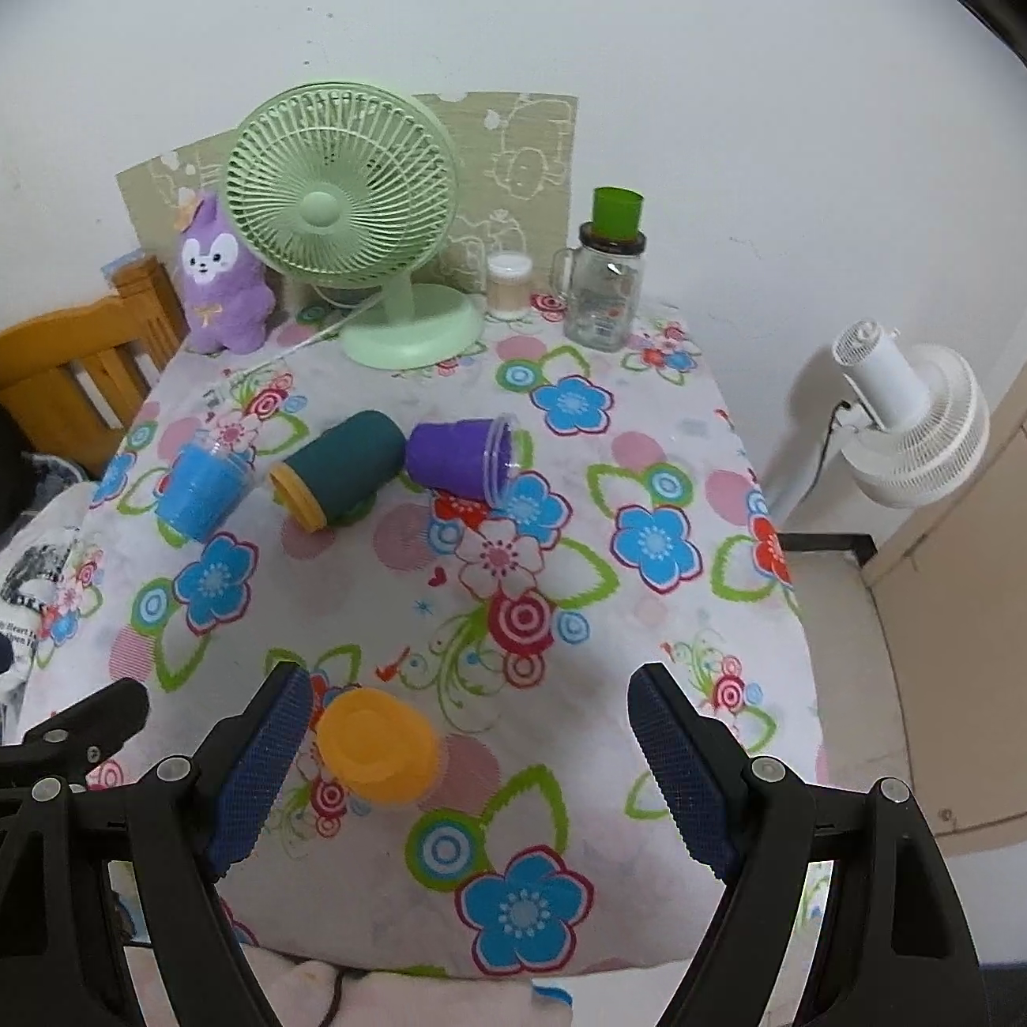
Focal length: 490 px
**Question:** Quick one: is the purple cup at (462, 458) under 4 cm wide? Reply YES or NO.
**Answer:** NO

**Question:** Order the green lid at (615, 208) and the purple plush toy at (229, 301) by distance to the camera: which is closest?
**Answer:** The green lid at (615, 208) and the purple plush toy at (229, 301) differ in depth, and the closer of them is the green lid.

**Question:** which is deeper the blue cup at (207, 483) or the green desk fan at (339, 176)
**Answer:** Comparing how far the blue cup at (207, 483) and the green desk fan at (339, 176) are from the camera, the farther is the blue cup.

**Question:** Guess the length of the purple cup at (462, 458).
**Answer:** Judging from the image, the purple cup at (462, 458) is about 9.8 cm long.

